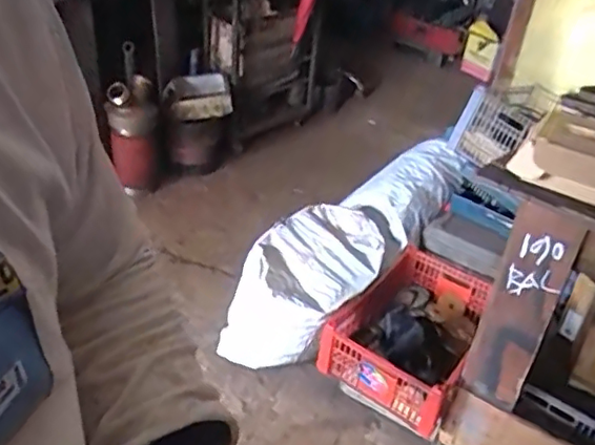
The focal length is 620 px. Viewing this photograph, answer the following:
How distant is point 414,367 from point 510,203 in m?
0.529

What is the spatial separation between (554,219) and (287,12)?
1.953 metres

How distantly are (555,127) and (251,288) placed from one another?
779 mm

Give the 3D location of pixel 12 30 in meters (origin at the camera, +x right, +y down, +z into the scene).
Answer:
(-0.113, -0.076, 0.246)

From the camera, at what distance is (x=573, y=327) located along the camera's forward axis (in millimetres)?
1636

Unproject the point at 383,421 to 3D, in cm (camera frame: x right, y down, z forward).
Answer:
(21.3, 49.5, 154.5)

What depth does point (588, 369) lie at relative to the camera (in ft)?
4.724

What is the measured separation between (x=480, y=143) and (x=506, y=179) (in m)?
0.604

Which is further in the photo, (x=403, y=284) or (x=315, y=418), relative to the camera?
(x=403, y=284)

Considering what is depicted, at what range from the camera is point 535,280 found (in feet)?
3.834

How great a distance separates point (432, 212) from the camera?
1.792m

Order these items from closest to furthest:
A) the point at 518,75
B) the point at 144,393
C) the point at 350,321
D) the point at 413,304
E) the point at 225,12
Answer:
the point at 144,393
the point at 350,321
the point at 413,304
the point at 518,75
the point at 225,12

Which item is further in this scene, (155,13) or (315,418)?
(155,13)

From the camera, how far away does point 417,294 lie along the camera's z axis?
1.725 meters

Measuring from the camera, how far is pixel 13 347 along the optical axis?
22.6 cm

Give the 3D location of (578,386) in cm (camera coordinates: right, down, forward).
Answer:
(67.3, 39.4, 149.0)

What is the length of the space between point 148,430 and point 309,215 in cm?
134.6

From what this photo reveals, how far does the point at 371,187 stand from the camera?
1.774 metres

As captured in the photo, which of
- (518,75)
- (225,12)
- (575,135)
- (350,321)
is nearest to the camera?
(575,135)

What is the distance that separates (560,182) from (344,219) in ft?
2.346

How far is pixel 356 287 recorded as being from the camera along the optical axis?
1562 millimetres

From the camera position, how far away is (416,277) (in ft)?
5.693
